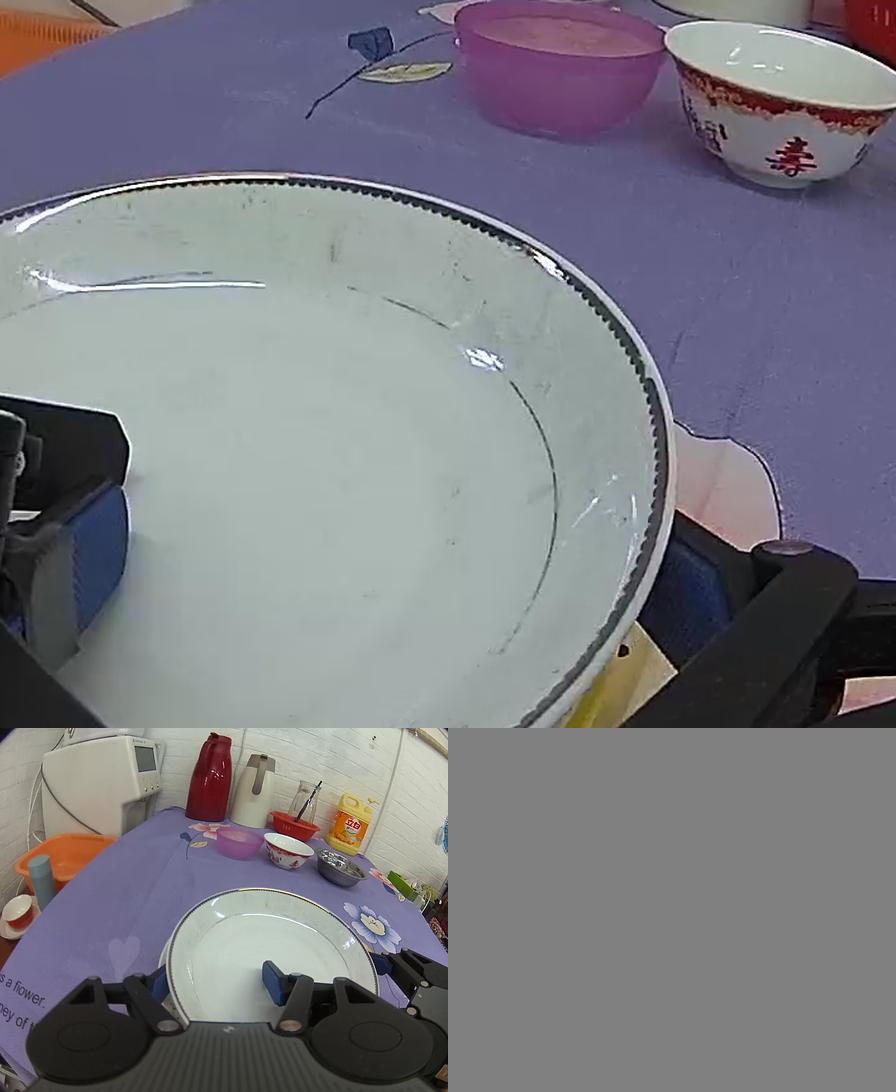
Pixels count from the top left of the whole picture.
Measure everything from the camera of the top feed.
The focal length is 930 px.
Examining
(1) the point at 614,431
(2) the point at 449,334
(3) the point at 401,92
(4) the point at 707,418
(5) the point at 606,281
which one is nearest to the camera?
(1) the point at 614,431

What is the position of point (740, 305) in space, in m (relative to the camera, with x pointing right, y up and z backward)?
(0.097, 0.018, -0.303)

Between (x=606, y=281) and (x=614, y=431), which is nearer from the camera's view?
(x=614, y=431)

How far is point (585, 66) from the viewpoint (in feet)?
1.233

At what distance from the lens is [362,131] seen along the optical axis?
39.1 cm

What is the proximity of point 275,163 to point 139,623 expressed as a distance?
259 millimetres

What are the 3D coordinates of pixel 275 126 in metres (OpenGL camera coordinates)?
(-0.074, 0.102, -0.392)

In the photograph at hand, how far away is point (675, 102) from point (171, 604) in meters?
0.391

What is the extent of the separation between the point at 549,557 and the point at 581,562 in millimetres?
10

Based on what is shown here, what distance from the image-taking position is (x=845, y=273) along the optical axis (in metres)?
0.326

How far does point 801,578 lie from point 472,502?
70 millimetres

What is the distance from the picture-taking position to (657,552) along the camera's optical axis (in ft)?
0.371

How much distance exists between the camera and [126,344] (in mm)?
180

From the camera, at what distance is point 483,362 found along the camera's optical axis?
0.571 ft

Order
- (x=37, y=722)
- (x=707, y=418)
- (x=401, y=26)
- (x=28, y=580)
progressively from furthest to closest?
(x=401, y=26)
(x=707, y=418)
(x=28, y=580)
(x=37, y=722)

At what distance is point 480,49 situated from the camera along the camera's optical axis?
38.8 centimetres

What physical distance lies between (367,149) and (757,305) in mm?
170

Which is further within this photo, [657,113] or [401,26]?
[401,26]

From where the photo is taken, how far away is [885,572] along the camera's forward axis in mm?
208

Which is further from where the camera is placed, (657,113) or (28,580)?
(657,113)

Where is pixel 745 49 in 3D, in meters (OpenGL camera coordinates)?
(0.143, 0.145, -0.415)

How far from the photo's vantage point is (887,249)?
34.3 centimetres

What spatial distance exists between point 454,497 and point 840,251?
0.812ft
